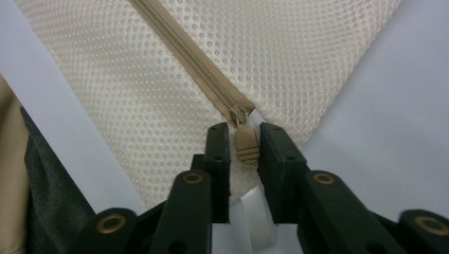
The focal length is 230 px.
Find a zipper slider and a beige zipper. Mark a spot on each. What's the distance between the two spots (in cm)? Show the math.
Zipper slider: at (247, 145), depth ~ 9.4 cm
Beige zipper: at (231, 103), depth ~ 10.5 cm
Difference in the image plane ~ 1.9 cm
Depth difference = 10.5 - 9.4 = 1.1 cm
Straight-line distance = sqrt(difference in the image plane**2 + depth difference**2) = sqrt(1.9**2 + 1.1**2) = 2.2 cm
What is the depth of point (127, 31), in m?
0.115
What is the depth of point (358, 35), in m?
0.113
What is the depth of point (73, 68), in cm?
14.6
